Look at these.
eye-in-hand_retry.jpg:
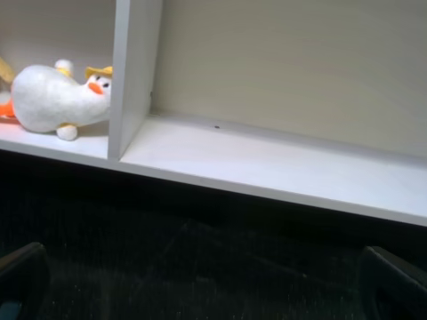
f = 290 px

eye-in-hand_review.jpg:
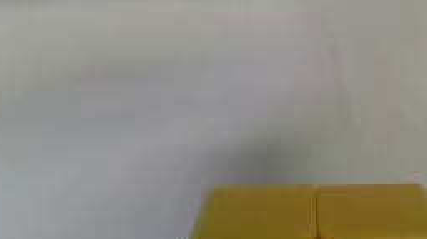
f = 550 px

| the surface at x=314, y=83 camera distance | 0.269 m |
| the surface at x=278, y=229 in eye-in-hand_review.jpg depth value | 0.099 m |
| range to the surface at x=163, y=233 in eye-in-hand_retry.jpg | 0.349 m |
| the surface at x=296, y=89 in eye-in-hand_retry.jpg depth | 0.482 m |
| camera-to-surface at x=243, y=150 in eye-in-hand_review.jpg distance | 0.251 m |
